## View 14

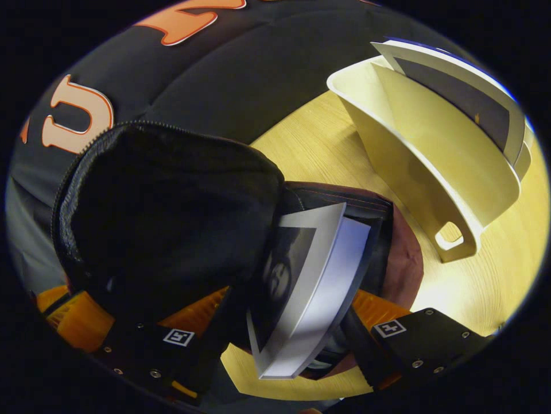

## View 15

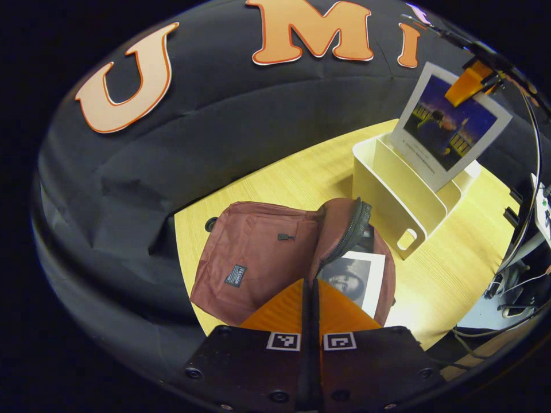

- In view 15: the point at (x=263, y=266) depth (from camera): 34.4 cm.
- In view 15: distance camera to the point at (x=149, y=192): 47.1 cm.
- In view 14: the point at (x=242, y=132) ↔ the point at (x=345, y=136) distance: 28.8 cm.
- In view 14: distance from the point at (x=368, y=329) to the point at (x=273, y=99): 51.6 cm.
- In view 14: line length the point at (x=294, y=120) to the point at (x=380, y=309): 51.8 cm.
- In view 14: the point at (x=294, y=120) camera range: 46.7 cm.
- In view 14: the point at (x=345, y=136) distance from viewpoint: 34.6 cm.
